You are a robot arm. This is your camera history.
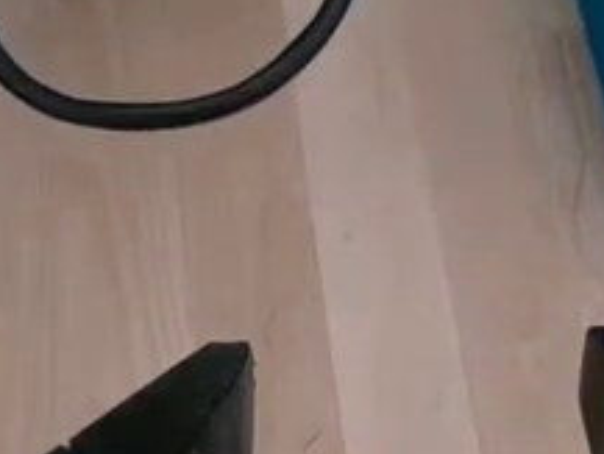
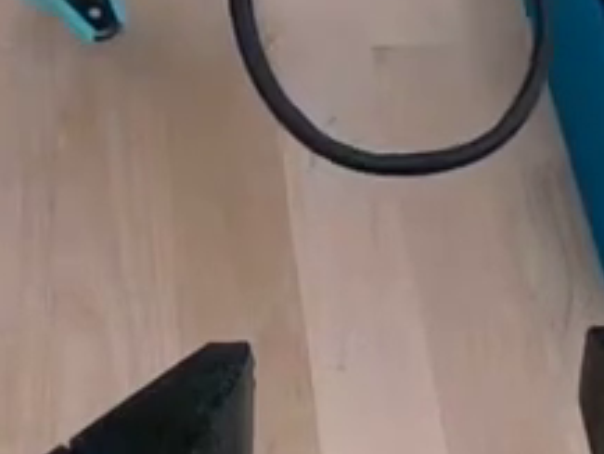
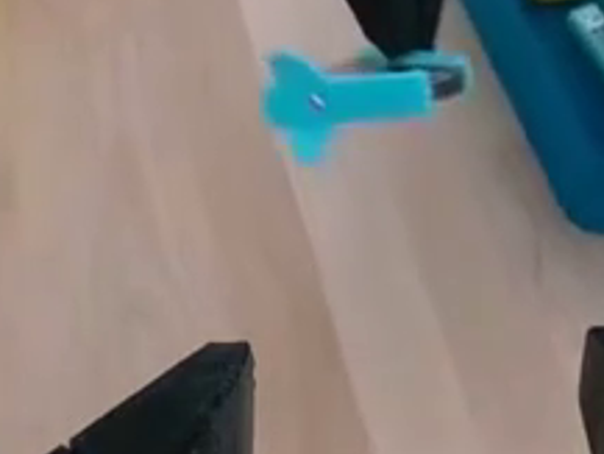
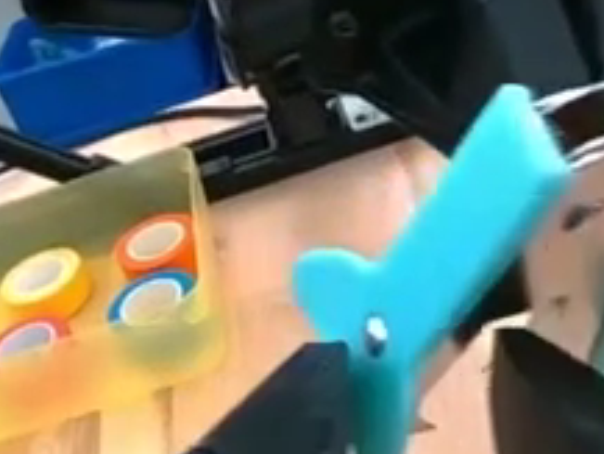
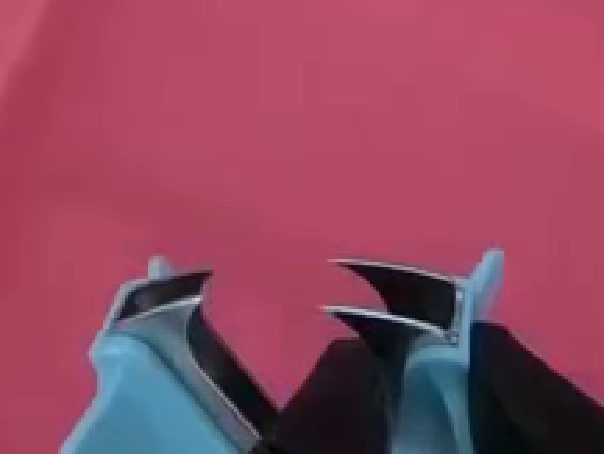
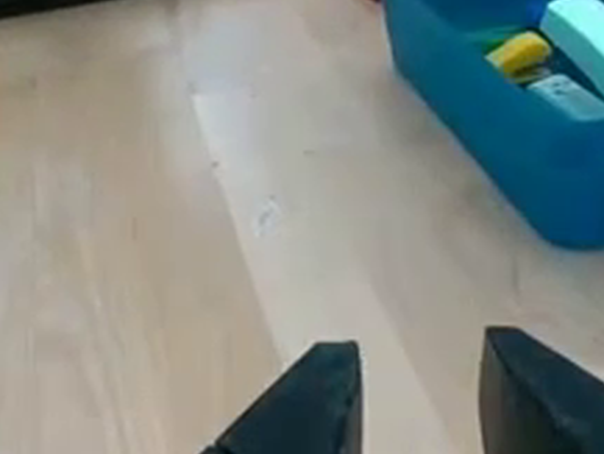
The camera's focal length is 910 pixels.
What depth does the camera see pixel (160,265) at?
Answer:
about 41.1 centimetres
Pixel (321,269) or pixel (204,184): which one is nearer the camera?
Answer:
pixel (321,269)
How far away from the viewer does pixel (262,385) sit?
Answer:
about 33.9 centimetres
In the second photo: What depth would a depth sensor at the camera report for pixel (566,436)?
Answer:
about 33.9 centimetres
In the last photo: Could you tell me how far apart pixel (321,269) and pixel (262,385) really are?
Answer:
about 7.4 centimetres
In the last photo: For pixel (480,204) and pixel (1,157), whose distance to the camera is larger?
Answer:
pixel (1,157)
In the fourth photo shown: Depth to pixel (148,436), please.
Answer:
about 54.7 centimetres
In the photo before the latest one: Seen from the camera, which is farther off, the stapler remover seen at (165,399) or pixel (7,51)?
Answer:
pixel (7,51)
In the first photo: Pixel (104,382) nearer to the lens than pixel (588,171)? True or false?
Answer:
true
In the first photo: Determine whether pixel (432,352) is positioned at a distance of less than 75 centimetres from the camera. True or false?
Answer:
true
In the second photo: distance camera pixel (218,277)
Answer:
about 35.4 centimetres
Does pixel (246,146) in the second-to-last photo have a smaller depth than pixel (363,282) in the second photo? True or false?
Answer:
true
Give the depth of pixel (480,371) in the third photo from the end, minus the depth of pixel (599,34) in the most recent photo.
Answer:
6.8 centimetres
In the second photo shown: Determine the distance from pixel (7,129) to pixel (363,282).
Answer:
about 15.9 centimetres
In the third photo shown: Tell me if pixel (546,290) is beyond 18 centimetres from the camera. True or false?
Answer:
true
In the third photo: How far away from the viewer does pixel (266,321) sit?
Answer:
about 42.7 centimetres
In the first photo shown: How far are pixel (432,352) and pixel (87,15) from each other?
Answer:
about 18.7 centimetres
